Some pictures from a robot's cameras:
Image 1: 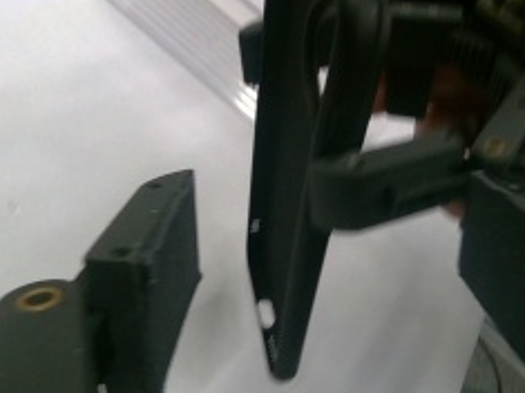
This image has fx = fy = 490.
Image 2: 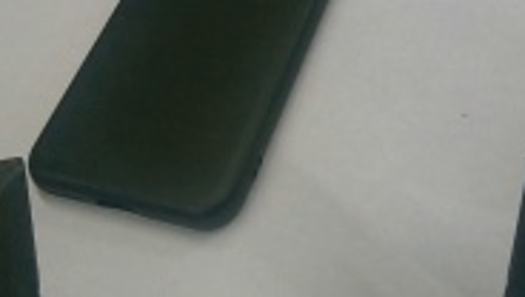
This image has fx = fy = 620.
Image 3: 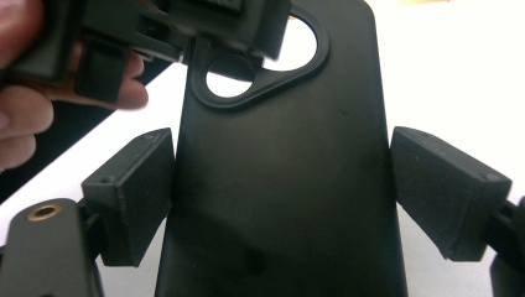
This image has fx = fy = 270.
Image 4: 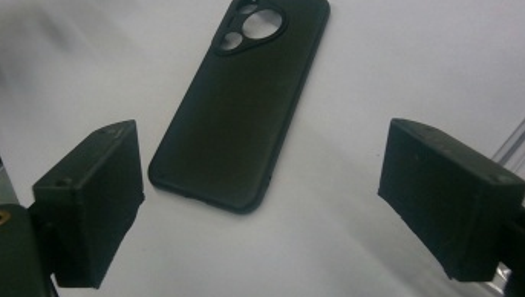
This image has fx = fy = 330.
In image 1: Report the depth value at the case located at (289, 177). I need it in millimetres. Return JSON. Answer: {"value_mm": 188}
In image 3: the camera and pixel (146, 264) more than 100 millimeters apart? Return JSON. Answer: {"value": true}
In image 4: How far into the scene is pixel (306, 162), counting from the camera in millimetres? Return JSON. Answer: {"value_mm": 190}
